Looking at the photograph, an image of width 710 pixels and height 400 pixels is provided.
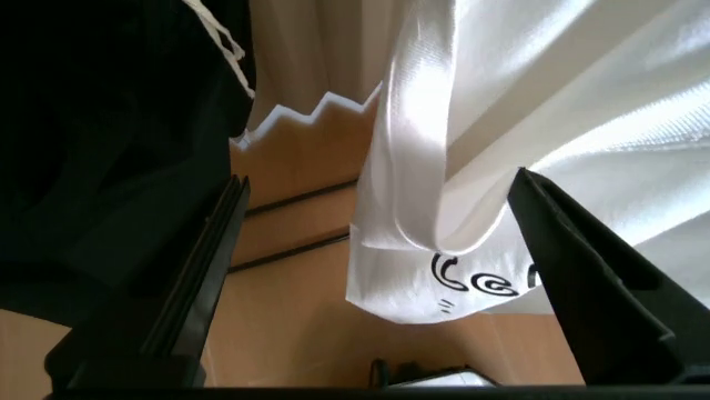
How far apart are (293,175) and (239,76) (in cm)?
76.5

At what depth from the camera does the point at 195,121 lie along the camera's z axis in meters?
0.38

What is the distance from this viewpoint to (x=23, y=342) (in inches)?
38.38

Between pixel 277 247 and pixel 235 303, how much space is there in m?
0.21

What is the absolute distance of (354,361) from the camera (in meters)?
1.05

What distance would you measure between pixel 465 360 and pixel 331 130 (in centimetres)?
83.5

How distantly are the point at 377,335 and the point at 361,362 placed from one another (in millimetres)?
93

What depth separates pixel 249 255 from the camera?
111.7cm

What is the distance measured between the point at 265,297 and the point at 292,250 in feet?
0.53

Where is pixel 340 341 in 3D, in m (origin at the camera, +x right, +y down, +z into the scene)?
(-0.036, 0.419, 1.070)

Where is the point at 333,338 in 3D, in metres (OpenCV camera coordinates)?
(-0.057, 0.410, 1.074)

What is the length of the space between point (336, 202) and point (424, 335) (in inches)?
19.03

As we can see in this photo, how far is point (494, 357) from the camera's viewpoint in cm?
103.4

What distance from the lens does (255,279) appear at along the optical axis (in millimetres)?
1114

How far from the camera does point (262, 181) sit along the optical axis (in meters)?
1.18

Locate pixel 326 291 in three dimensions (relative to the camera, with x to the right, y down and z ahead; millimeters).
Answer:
(-78, 277, 1102)

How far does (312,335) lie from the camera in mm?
1077

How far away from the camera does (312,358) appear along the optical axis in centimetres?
106.0
